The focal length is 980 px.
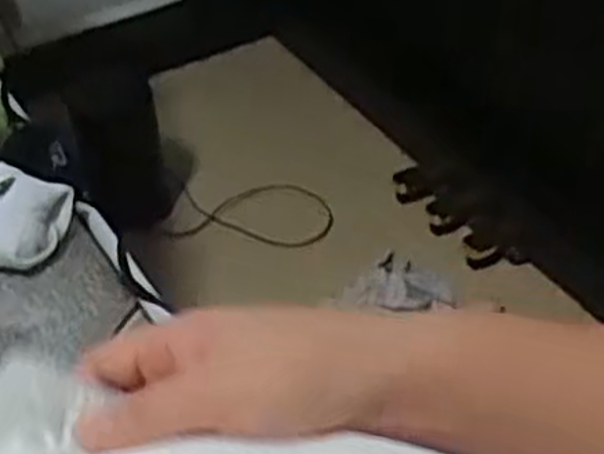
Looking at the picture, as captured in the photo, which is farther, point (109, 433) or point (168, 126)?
point (168, 126)

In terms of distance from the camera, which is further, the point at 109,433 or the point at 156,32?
the point at 156,32

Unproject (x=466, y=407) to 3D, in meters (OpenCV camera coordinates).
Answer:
(0.068, 0.074, 0.406)

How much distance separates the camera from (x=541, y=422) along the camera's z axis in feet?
1.341

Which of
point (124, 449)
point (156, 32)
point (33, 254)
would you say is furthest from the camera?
point (156, 32)

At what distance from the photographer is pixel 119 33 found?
1.769 m

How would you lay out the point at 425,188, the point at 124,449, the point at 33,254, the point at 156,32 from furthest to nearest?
the point at 156,32, the point at 425,188, the point at 33,254, the point at 124,449

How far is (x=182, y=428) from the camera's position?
1.284 feet

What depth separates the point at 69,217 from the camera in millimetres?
659

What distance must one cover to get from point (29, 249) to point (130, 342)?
0.757 feet

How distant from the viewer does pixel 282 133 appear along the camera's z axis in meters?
1.901

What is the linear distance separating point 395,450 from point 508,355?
62mm

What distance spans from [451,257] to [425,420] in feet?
3.375

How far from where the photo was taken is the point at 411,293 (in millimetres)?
1211

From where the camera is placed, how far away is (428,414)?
1.325 feet

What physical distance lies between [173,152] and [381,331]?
1.146m

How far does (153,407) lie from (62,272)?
0.865 feet

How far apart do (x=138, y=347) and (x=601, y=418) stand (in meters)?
0.197

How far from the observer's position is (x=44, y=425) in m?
0.402

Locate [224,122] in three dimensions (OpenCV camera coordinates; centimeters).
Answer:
(-14.8, -19.8, 188.1)

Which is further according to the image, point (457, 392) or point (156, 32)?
point (156, 32)

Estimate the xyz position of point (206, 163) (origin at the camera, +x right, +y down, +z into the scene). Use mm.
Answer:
(-183, -120, 1878)

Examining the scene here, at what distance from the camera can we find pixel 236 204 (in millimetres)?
1459
